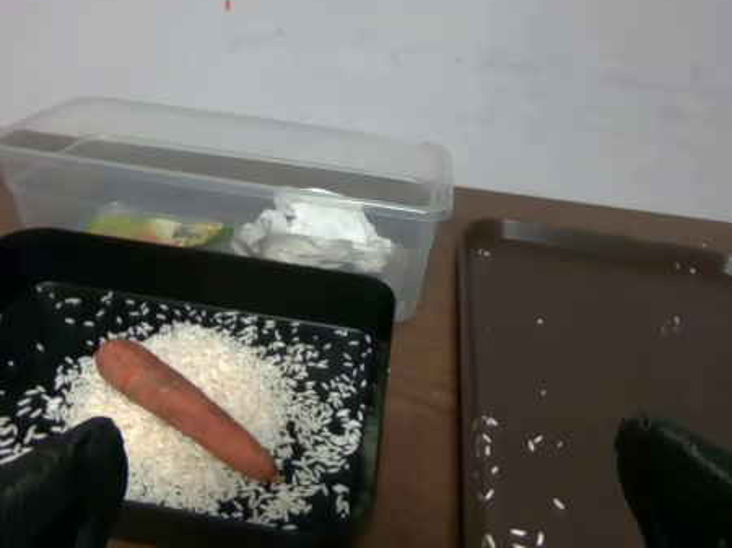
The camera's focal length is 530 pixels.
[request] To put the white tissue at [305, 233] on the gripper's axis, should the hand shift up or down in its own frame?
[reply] down
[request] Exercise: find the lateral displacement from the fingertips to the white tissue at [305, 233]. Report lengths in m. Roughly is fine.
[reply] left 0.04 m
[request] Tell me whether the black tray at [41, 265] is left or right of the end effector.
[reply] left
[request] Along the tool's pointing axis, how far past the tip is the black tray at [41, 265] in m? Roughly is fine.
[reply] 0.26 m
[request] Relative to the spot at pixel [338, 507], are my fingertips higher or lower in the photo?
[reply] higher
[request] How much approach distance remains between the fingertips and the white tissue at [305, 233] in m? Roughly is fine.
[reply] 0.25 m
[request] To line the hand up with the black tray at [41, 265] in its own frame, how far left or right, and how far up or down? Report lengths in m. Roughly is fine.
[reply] left 0.23 m / down 0.10 m
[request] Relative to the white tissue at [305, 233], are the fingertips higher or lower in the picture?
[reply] lower
